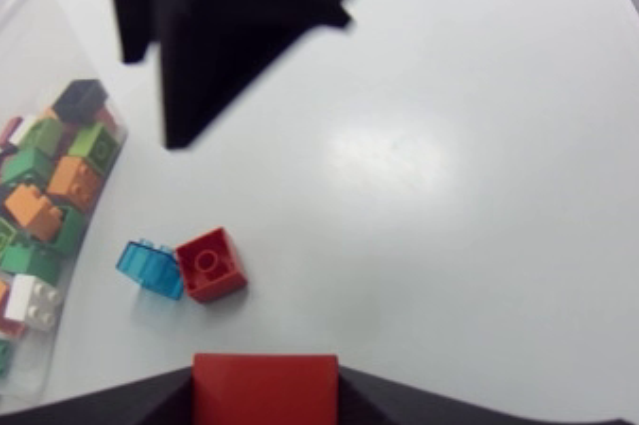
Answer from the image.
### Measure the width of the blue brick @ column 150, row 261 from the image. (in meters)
0.026 m

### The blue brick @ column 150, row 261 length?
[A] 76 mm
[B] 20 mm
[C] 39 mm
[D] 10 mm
C

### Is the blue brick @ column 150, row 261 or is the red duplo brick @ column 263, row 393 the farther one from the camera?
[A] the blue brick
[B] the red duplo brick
A

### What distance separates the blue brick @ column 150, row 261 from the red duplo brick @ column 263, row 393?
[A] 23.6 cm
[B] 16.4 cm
B

